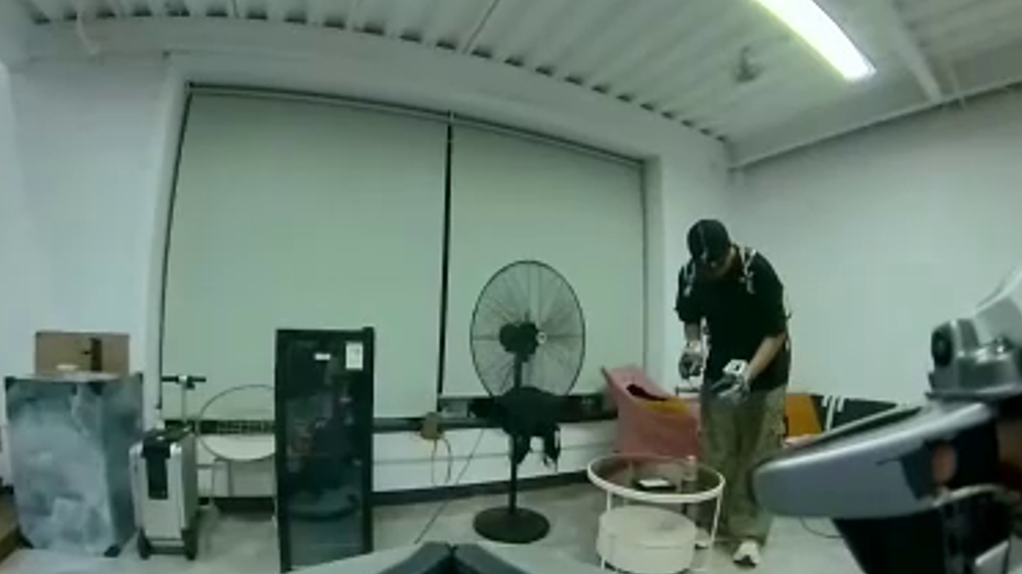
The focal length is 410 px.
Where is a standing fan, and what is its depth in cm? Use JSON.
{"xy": [526, 341], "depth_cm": 223.9}
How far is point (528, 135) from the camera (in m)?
3.057
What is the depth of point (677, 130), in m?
3.273
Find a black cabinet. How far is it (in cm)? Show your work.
Location: (325, 443)
Edges: (275, 448), (371, 449)
Span in pixels = √((371 - 275)² + (449 - 448)²) = 96 px
Physical span ≈ 38.9 cm
Depth = focal length × physical span / span in pixels = 410 × 38.9 / 96 = 166.1 cm
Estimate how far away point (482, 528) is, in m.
2.146
